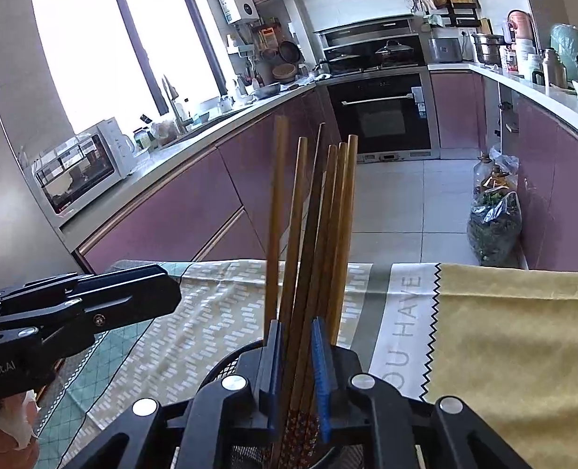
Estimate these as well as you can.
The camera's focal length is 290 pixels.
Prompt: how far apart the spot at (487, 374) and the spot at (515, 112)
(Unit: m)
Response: 1.427 metres

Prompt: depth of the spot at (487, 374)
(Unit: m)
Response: 0.165 metres

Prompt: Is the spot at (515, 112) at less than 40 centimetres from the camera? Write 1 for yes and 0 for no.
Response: 0

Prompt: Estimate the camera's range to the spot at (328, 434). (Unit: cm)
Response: 6.1 centimetres

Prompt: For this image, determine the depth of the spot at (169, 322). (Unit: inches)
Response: 13.2 inches

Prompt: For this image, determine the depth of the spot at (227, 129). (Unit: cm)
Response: 121.2 centimetres

